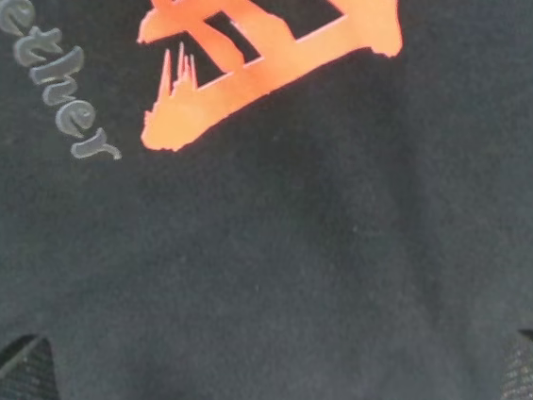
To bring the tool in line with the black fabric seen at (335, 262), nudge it right.
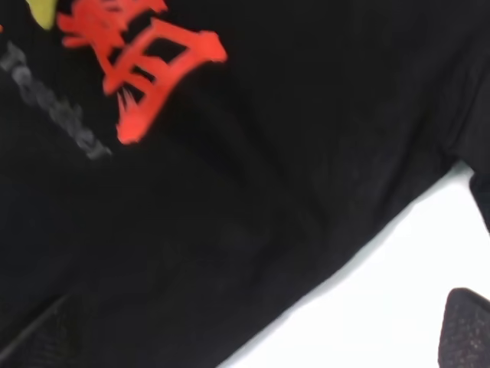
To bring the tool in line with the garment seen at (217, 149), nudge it left.
